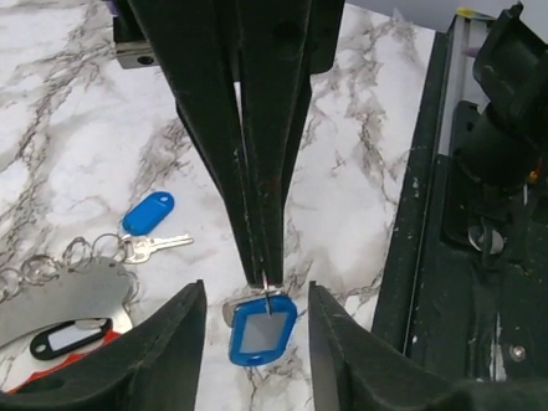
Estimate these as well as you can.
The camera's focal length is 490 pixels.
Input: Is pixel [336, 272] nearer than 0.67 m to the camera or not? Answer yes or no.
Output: yes
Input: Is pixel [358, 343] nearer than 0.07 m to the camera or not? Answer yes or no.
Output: no
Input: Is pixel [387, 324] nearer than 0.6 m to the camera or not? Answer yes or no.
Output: yes
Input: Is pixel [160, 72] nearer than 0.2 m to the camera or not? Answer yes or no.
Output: no
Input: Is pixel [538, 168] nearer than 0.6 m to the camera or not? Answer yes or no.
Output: yes
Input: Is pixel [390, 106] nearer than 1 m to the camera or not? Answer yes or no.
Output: yes
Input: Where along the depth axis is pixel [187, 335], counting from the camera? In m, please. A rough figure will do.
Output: Approximately 0.11 m.
